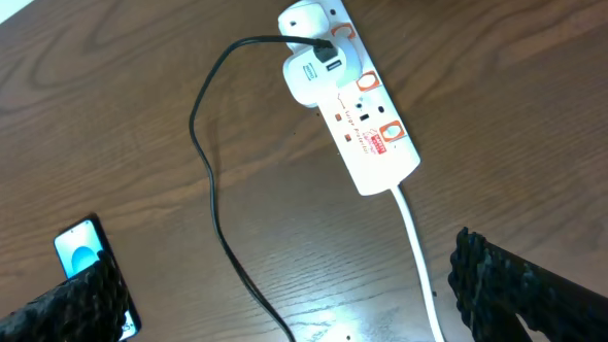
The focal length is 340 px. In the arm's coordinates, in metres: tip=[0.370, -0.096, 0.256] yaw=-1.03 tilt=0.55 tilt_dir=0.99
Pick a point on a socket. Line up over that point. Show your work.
Socket: at (362, 115)
Where the gripper would land: (341, 202)
Error right in the picture ≈ 0.023 m
Error up in the picture ≈ 0.087 m
Picture right, in the arm's axes = (cos(yaw), sin(yaw)) = (cos(-1.03), sin(-1.03)) = (0.515, -0.857)
Picture up, in the arm's axes = (-sin(yaw), cos(yaw)) = (0.857, 0.515)
Move = error right * picture right + error up * picture up = 0.023 * (0.515, -0.857) + 0.087 * (0.857, 0.515) = (0.086, 0.025) m
Goal = tip + move = (0.370, -0.096) + (0.086, 0.025) = (0.456, -0.071) m
Distance to move = sqrt(0.086^2 + 0.025^2) = 0.090 m
Lined up already (within 0.02 m)? 0.090 >= 0.02, so no
